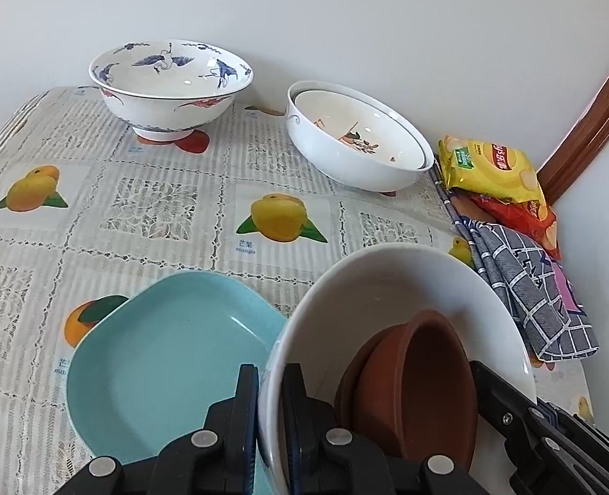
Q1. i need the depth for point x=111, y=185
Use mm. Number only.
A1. 271

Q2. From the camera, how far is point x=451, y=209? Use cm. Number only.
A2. 46

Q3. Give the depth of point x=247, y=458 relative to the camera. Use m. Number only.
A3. 0.07

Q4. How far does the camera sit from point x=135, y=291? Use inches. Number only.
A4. 9

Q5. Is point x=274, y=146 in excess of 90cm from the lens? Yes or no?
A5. no

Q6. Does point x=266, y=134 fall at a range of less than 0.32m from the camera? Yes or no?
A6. no

